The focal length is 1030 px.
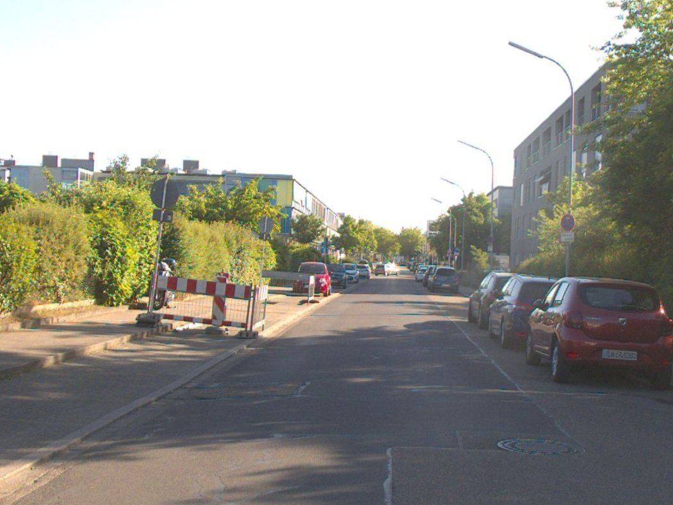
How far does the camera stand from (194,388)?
13.9m

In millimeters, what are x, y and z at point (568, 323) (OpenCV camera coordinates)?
(3338, 975, 14768)

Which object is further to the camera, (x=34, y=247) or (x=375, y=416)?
(x=34, y=247)

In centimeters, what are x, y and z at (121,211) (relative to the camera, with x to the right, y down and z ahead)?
(-558, -102, 2715)

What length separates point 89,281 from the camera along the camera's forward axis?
81.1ft

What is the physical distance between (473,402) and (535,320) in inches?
226

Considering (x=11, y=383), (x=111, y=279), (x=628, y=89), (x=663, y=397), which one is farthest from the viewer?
(x=628, y=89)

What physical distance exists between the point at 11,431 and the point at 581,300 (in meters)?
8.40

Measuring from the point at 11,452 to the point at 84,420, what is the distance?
1.96 meters

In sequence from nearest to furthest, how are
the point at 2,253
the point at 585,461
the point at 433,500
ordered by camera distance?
the point at 433,500 < the point at 585,461 < the point at 2,253

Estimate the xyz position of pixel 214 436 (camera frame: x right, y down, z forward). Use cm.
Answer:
(-114, 163, 971)

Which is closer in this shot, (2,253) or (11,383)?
(11,383)

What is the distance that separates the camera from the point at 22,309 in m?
19.7

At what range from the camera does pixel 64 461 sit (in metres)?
8.63

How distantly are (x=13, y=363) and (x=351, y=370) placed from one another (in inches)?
192

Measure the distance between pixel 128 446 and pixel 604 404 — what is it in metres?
6.16

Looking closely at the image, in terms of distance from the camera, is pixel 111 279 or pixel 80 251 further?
pixel 111 279

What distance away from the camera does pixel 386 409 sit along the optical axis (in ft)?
37.0

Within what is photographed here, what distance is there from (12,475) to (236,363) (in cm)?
935

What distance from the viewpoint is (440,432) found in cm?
961

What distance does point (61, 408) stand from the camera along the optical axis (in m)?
11.1

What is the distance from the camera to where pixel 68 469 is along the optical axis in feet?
26.8

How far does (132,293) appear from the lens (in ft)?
85.0
